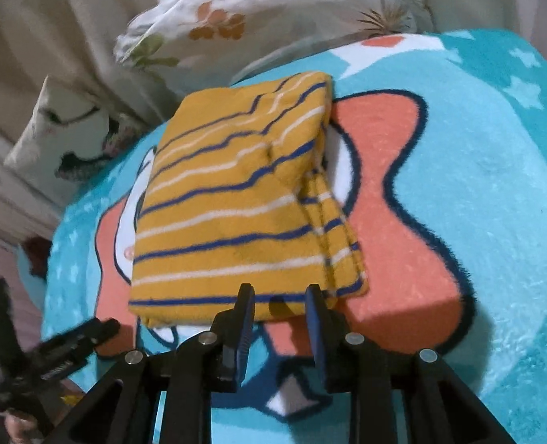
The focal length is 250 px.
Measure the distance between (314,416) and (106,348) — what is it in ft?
0.912

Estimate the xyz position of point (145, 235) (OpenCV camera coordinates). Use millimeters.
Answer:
(-117, 11, 204)

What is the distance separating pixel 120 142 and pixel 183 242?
1.398ft

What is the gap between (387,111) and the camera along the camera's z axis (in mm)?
198

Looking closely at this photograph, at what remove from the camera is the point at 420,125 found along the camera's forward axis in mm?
175

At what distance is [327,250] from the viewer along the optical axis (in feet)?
0.484

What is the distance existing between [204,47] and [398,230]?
0.345 m

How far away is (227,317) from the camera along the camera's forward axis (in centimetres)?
9.1

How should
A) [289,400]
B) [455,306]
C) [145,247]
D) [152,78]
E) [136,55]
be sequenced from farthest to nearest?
1. [152,78]
2. [136,55]
3. [145,247]
4. [289,400]
5. [455,306]

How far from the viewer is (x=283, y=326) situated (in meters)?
0.164

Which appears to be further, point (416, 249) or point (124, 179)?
point (124, 179)

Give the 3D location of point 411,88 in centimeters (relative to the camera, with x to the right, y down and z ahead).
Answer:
(13.7, -13.5, 19.3)

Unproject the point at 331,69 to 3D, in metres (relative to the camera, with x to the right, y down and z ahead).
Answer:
(0.071, -0.193, 0.263)

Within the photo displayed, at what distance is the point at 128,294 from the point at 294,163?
255 mm

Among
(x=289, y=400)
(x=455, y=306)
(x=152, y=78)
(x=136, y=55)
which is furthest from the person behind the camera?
(x=152, y=78)

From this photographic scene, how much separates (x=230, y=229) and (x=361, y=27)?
0.328 meters

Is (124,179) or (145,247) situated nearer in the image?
(145,247)

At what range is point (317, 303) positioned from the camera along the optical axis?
9.8 cm

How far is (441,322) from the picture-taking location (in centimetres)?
11.6

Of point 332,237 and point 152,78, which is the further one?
point 152,78

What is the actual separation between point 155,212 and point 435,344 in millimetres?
237

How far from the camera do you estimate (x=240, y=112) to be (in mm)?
207

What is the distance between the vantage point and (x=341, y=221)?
0.155m
